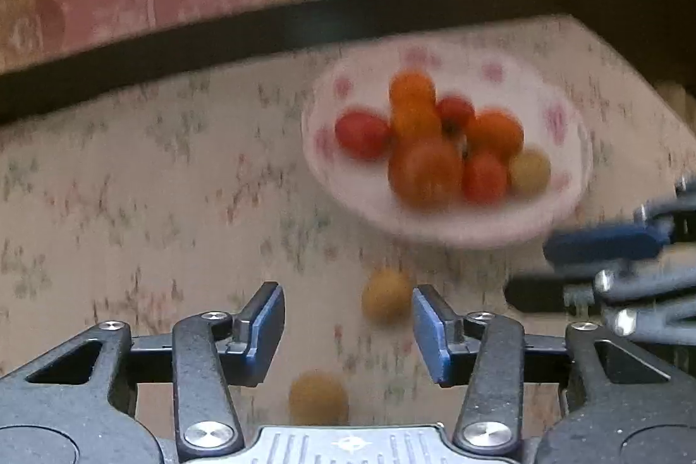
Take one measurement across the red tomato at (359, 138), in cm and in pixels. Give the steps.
True size ≈ 2.6 cm
Edges: (354, 158), (369, 110)
Apparent size = √((369 − 354)² + (158 − 110)²) = 50 px
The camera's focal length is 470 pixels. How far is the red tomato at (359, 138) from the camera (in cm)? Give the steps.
Distance from the camera = focal length × true size / apparent size = 470 × 2.6 / 50 = 24.4 cm
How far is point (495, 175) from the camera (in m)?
0.222
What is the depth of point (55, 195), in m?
0.236
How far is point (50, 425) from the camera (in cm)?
5.5
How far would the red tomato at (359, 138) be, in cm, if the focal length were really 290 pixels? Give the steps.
Distance from the camera = focal length × true size / apparent size = 290 × 2.6 / 50 = 15.1 cm
